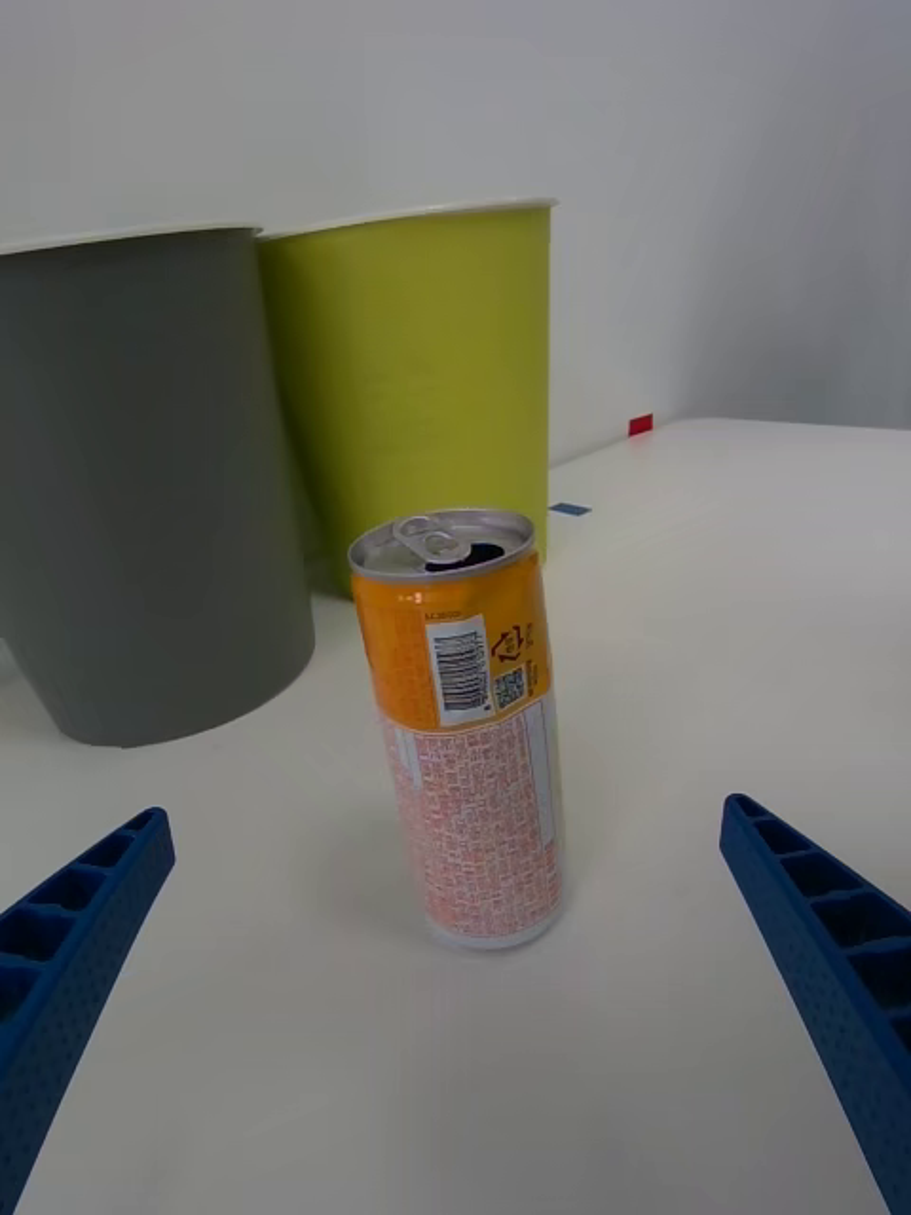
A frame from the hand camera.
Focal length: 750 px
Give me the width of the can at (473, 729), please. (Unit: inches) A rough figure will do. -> 2
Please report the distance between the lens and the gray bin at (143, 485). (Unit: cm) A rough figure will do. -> 33
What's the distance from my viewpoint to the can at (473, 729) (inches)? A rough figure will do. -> 8
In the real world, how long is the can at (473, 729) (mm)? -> 136
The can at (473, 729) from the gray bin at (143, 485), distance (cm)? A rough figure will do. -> 21
